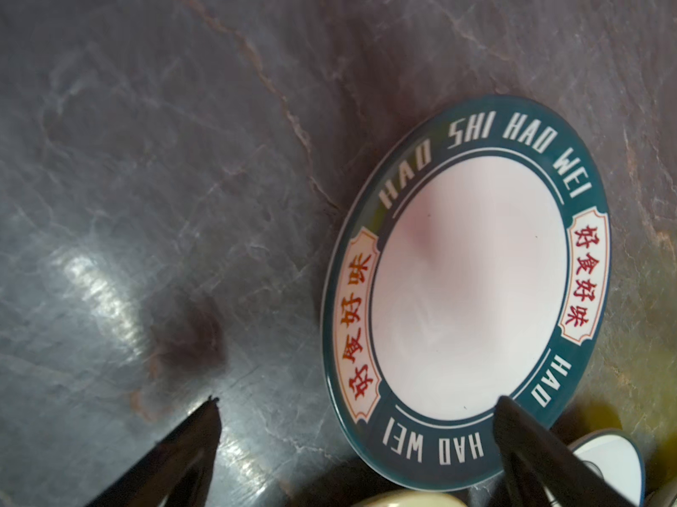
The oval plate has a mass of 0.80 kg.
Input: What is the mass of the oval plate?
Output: The oval plate has a mass of 0.80 kg.
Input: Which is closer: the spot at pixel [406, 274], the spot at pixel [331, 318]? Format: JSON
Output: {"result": "spot at pixel [331, 318]"}
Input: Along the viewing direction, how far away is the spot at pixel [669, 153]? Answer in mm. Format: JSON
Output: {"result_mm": 200}
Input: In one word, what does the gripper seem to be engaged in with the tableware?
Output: Grasping
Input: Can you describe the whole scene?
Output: An oval white plate with a dark teal rim, decorated with Latin lettering and red Chinese characters, sits on a dark grey marbled surface. Parts of other pale dishes show at the bottom edge. Two dark gripper fingers reach in from the bottom of the view.
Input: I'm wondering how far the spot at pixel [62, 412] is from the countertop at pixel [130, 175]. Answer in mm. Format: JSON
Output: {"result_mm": 77}
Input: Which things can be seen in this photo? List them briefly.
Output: Oval plate, parts of other dishes, marbled surface, gripper fingers
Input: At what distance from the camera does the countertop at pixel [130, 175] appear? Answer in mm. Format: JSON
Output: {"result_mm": 97}
